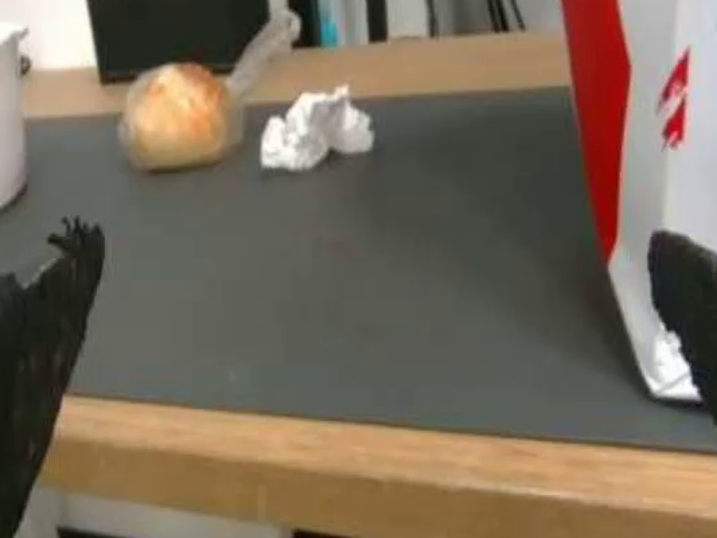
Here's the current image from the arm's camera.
**What's the depth of the point at (506, 114) in this frame?
[A] 9 inches
[B] 20 inches**
B

**I want the one farther from the camera, the point at (381, 145) or the point at (620, 367).
[A] the point at (381, 145)
[B] the point at (620, 367)**
A

**Does the point at (557, 154) appear closer to the camera than the point at (85, 23) in this picture?
[A] No
[B] Yes**
B

**How far into the scene is the point at (238, 330), counting from the camera?
[A] 27 inches
[B] 12 inches
[C] 40 inches
[D] 18 inches**
B

**The point at (412, 148) from the point at (620, 367), distance?
[A] 10 inches
[B] 7 inches**
A

**Depth of the point at (412, 148) from the viewer?
[A] 34 inches
[B] 6 inches
[C] 19 inches
[D] 10 inches**
C

